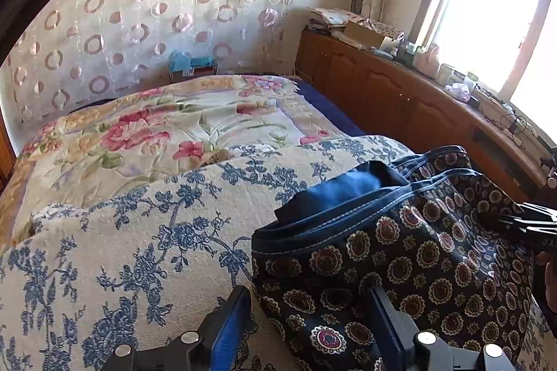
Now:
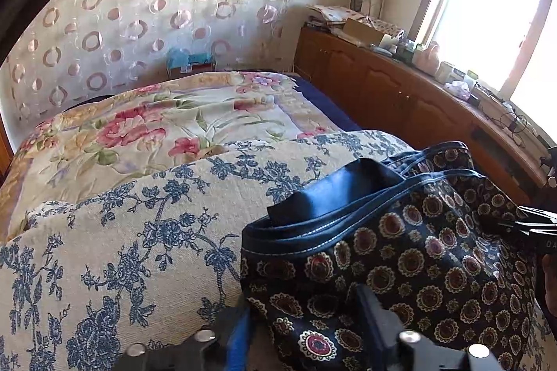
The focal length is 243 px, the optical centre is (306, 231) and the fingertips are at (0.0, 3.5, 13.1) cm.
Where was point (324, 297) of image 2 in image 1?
[333, 291]
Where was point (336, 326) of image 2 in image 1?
[347, 320]
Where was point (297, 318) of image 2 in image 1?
[308, 314]
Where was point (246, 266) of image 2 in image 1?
[256, 266]
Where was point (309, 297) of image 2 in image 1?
[321, 291]
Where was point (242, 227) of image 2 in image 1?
[253, 230]
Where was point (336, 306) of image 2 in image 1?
[350, 298]
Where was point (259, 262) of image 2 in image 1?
[267, 261]
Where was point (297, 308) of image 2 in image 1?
[310, 303]
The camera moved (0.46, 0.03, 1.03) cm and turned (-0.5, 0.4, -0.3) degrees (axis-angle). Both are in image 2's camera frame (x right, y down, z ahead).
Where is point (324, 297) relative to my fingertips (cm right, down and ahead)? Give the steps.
Same point in image 1: (333, 291)
Lens distortion: small
Without the rotation = (333, 291) rotated by (0.5, -0.4, 0.3) degrees = (331, 289)
Shift in y = 289 - 297 = -8 px, too small to triangulate
Estimated depth ≈ 12.3 cm
Right of the camera = (x - centre x) * depth / focal length = (324 - 306) * 12.3 / 243 = 0.9 cm
Down from the camera = (y - centre y) * depth / focal length = (297 - 231) * 12.3 / 243 = 3.3 cm
Offset = (right, down, depth) - fingertips = (0.9, 3.3, 12.3) - (0.0, 3.5, 13.1) = (0.9, -0.2, -0.8) cm
Between the fingers? yes
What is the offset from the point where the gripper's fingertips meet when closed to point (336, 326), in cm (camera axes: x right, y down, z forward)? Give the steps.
Same point in image 1: (347, 320)
Lens distortion: small
Without the rotation = (347, 320) rotated by (0.5, -0.4, 0.3) degrees = (345, 318)
Shift in x = 345 - 336 = 9 px, too small to triangulate
Estimated depth ≈ 11.8 cm
Right of the camera ≈ 1.6 cm
Down from the camera ≈ 4.9 cm
Offset = (right, down, depth) - fingertips = (1.6, 4.9, 11.8) - (0.0, 3.5, 13.1) = (1.6, 1.4, -1.3) cm
Between the fingers? maybe
